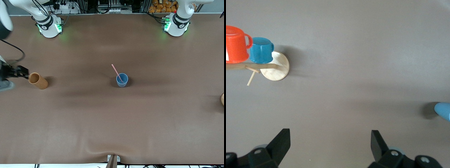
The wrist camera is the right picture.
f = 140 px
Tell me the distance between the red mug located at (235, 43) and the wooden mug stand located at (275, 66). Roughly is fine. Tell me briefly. Roughly 11 inches in a straight line.
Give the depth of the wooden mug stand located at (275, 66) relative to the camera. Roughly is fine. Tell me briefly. That's 24 inches.
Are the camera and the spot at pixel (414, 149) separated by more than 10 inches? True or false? True
